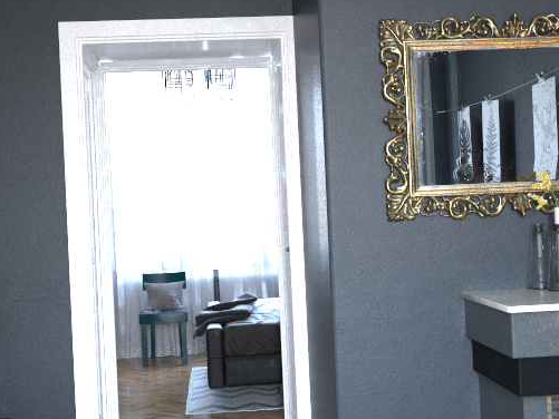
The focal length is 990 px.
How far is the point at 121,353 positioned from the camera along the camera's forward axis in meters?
9.36

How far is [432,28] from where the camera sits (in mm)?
3779

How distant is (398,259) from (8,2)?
2.37m

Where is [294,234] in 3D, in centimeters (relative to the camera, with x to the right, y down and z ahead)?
(7, 12, 488)

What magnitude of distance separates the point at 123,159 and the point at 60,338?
465 cm

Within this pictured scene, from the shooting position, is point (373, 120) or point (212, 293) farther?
point (212, 293)

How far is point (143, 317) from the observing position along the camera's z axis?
8.74m

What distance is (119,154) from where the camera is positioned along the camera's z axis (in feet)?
30.6

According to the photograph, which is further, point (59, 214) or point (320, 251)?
point (59, 214)

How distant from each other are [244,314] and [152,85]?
328 cm

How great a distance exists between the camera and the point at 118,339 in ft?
30.7

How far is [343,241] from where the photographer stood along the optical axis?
3.78m

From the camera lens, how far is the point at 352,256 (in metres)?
3.78

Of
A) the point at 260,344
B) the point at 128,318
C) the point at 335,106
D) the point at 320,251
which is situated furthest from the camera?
the point at 128,318

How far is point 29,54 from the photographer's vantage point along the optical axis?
15.8 ft

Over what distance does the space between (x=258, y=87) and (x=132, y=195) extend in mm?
1574

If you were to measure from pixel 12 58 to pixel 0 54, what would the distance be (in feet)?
0.20

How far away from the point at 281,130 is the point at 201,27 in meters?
1.13

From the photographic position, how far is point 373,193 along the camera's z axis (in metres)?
3.78

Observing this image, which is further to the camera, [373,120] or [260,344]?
[260,344]

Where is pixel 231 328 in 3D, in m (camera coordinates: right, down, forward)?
(-0.33, 0.81, 6.73)

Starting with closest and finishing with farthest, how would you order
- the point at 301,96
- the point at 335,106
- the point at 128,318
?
1. the point at 335,106
2. the point at 301,96
3. the point at 128,318

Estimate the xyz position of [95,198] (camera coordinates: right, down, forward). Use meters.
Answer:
(-1.05, -0.06, 5.68)
